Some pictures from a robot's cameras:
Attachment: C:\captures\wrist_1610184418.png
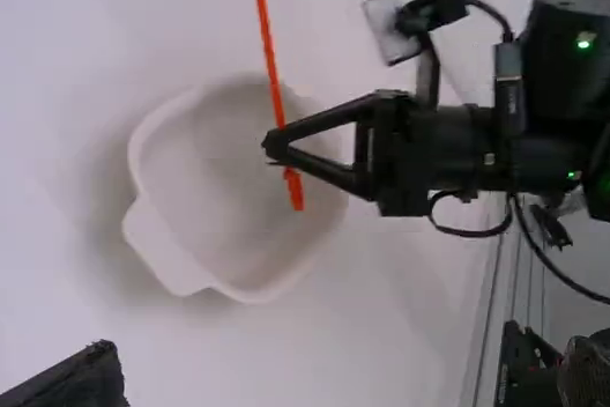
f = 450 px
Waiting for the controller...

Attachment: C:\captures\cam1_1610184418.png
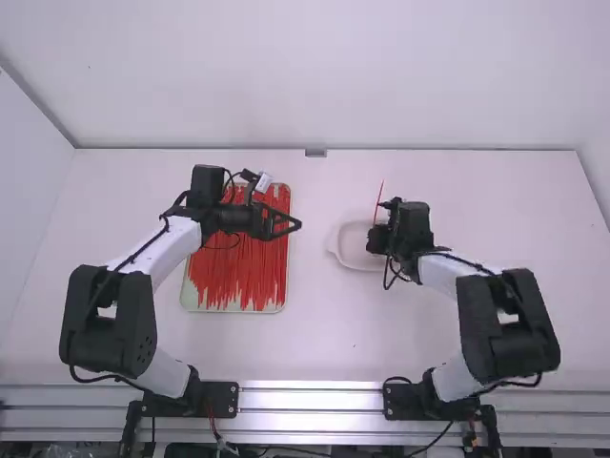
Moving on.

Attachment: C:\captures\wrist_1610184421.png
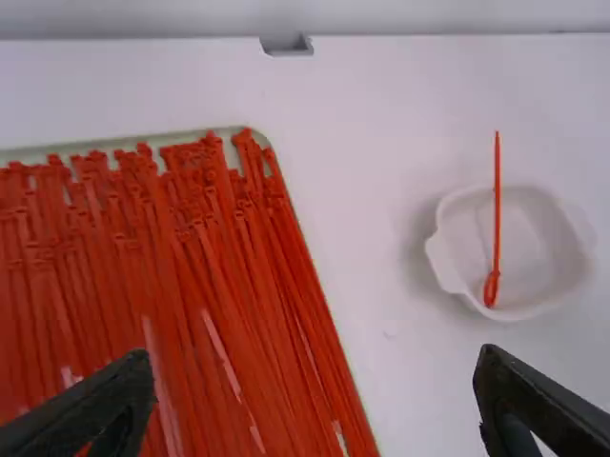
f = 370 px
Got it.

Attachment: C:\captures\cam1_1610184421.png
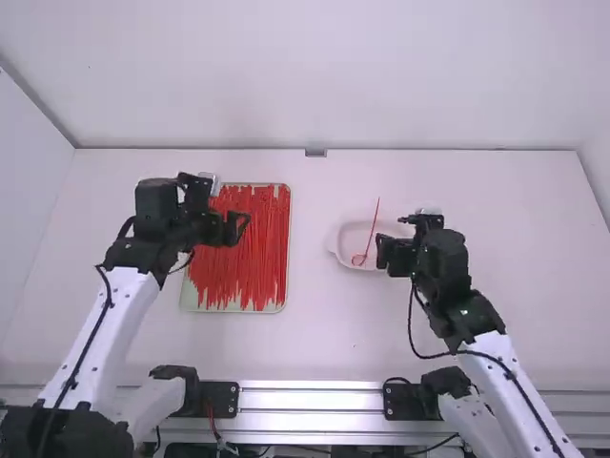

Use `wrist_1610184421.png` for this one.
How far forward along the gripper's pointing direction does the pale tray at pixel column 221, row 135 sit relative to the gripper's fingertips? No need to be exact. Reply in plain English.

The forward distance from the fingertips along the gripper's pointing direction to the pale tray at pixel column 221, row 135 is 12in.

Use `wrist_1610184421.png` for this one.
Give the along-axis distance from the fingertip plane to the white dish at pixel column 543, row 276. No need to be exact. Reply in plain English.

For the fingertips to be even with the white dish at pixel column 543, row 276, the arm must advance 12in.

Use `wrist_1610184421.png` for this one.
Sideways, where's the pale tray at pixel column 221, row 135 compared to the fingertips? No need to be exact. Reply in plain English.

Centering the tool tip on the pale tray at pixel column 221, row 135 calls for a sideways translation of 4in to the left.

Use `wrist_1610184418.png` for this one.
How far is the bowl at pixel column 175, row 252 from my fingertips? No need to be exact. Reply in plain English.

The straight-line distance between the gripper tips and the bowl at pixel column 175, row 252 is 7in.

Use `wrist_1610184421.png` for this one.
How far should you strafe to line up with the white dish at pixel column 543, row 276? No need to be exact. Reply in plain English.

The left-right offset of the white dish at pixel column 543, row 276 with respect to the end effector is 11in to the right.

